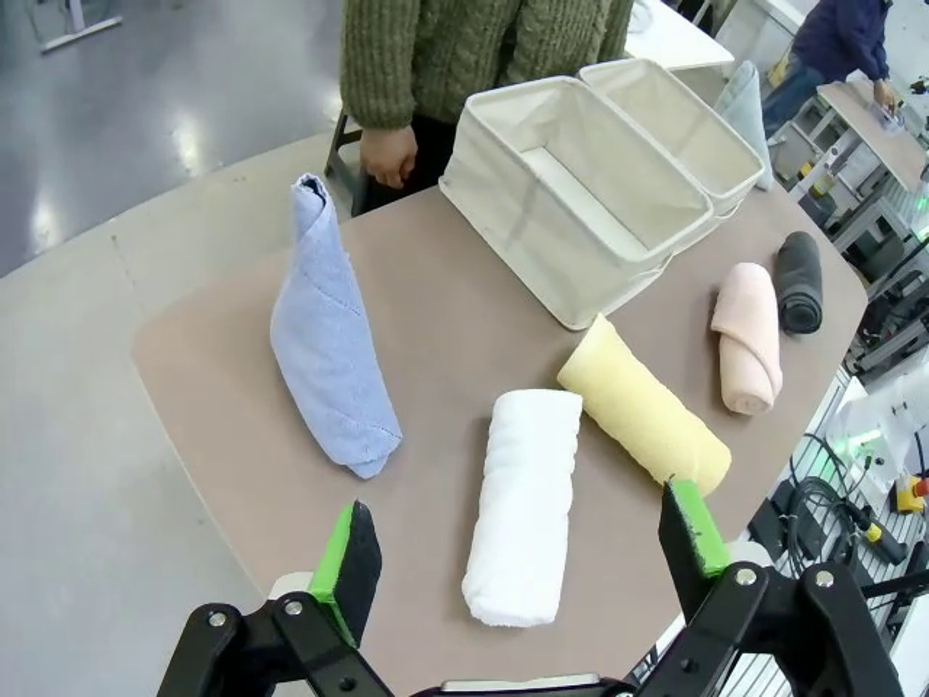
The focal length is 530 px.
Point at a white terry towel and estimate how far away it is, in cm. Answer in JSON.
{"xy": [511, 587], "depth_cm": 40.4}
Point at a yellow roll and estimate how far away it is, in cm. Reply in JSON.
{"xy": [633, 407], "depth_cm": 51.6}
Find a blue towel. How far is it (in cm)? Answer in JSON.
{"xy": [321, 333], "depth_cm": 42.1}
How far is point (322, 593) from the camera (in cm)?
10.2
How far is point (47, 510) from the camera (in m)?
1.053
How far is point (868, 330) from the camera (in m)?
2.014
